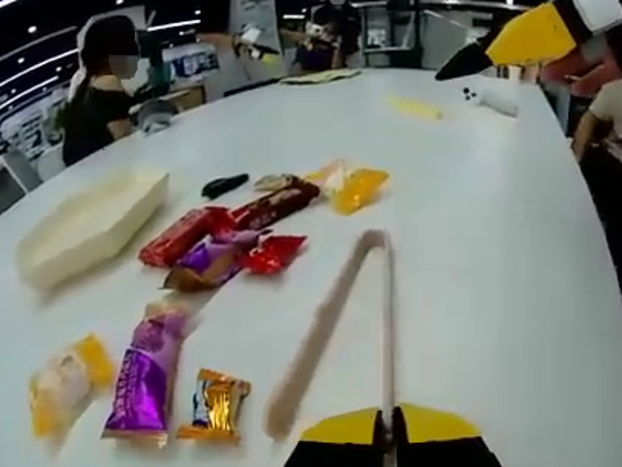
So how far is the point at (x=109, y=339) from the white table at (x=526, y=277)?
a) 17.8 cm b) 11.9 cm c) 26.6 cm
c
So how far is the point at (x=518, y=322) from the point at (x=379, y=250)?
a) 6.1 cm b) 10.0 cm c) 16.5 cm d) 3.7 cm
b
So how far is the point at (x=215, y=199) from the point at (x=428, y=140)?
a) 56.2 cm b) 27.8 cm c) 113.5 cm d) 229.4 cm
b
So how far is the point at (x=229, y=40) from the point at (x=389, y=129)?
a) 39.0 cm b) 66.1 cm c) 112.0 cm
c
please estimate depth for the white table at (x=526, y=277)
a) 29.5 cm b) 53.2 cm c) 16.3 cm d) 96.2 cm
c
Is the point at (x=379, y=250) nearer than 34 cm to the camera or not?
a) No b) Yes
b
